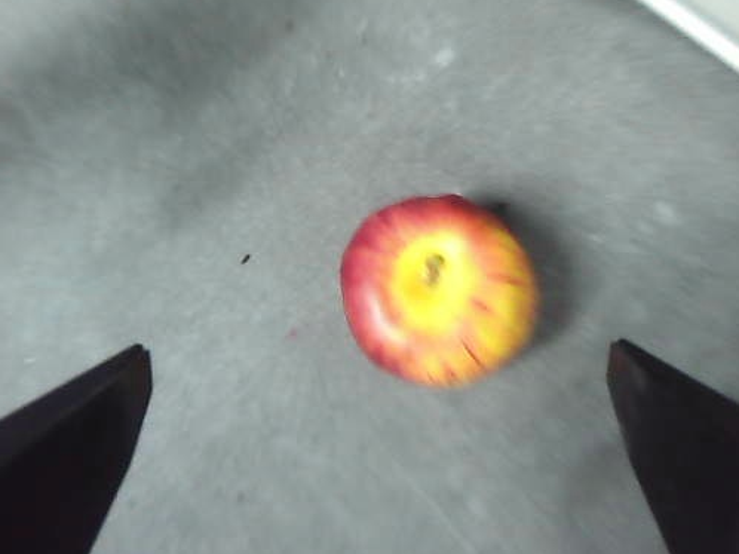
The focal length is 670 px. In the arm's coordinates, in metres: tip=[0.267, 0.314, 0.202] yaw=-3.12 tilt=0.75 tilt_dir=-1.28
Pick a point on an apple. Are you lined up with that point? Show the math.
Apple: at (438, 288)
Where the gripper would land, going straight down: (479, 411)
Error right in the picture ~ -0.006 m
Error up in the picture ~ 0.038 m
Picture right, in the arm's axes = (cos(yaw), sin(yaw)) = (cos(-3.12), sin(-3.12)) = (-1.000, -0.022)
Picture up, in the arm's axes = (-sin(yaw), cos(yaw)) = (0.022, -1.000)
Move = error right * picture right + error up * picture up = -0.006 * (-1.000, -0.022) + 0.038 * (0.022, -1.000) = (0.007, -0.038) m
New position = tip + move = (0.267, 0.314) + (0.007, -0.038) = (0.274, 0.276) m
Distance to move = sqrt(0.007**2 + (-0.038)**2) = 0.039 m
Lined up (within 0.02 m)? 0.039 >= 0.02, so no
